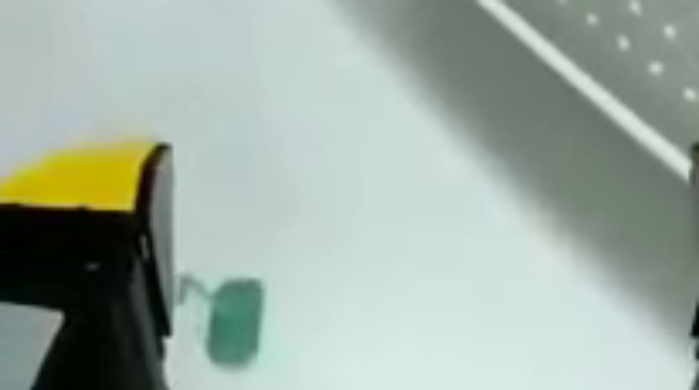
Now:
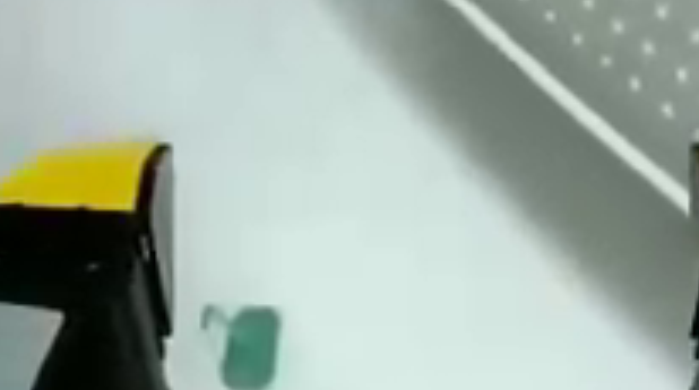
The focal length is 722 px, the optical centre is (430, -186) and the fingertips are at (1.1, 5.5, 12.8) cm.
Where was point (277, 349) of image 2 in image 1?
[261, 322]
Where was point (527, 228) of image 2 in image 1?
[515, 193]
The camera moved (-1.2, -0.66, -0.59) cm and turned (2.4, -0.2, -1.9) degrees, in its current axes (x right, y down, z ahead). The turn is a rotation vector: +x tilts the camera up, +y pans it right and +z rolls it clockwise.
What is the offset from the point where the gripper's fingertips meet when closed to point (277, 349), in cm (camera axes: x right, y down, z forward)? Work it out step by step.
In image 1: (261, 322)
Lens distortion: too large to triangulate
Depth ≈ 23.0 cm
Right of the camera ≈ -6.3 cm
Down from the camera ≈ 21.9 cm
Offset = (right, down, depth) − fingertips = (-6.3, 21.9, 23.0) − (1.1, 5.5, 12.8) = (-7.4, 16.4, 10.2) cm
Between the fingers? no
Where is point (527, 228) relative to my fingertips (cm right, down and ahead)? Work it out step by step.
In image 1: (515, 193)
Lens distortion: too large to triangulate
Depth ≈ 32.6 cm
Right of the camera ≈ 5.0 cm
Down from the camera ≈ 21.5 cm
Offset = (right, down, depth) − fingertips = (5.0, 21.5, 32.6) − (1.1, 5.5, 12.8) = (3.9, 16.0, 19.8) cm
Between the fingers? no
